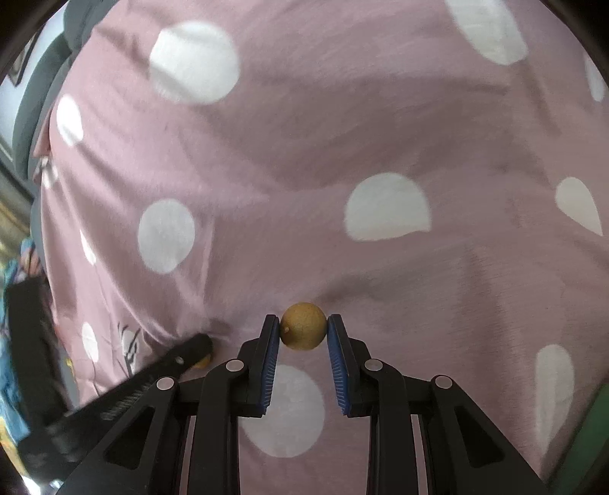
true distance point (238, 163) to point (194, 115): 5.7 centimetres.
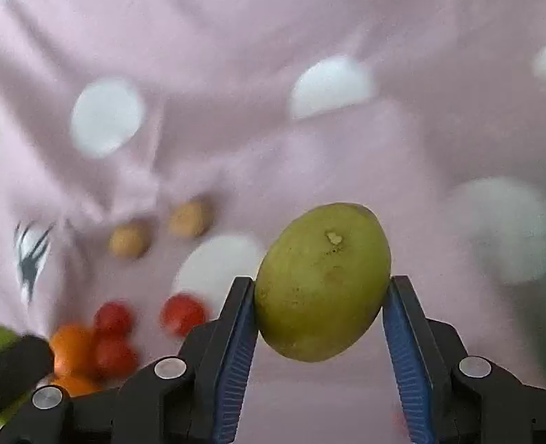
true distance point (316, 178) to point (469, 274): 13.4 centimetres.
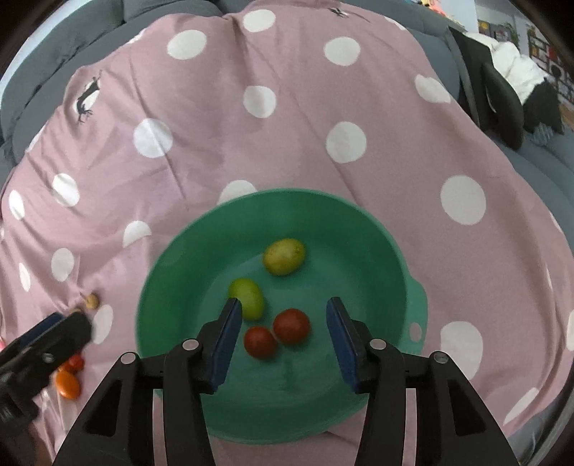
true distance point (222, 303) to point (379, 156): 28.4 centimetres.
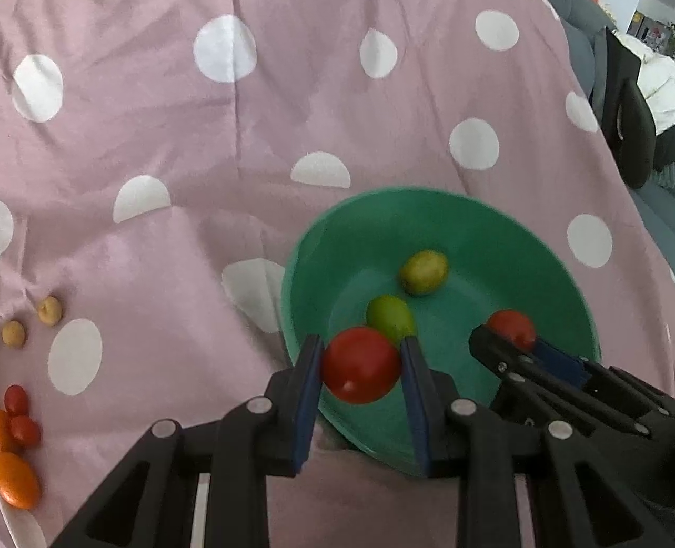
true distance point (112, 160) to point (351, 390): 32.0 centimetres.
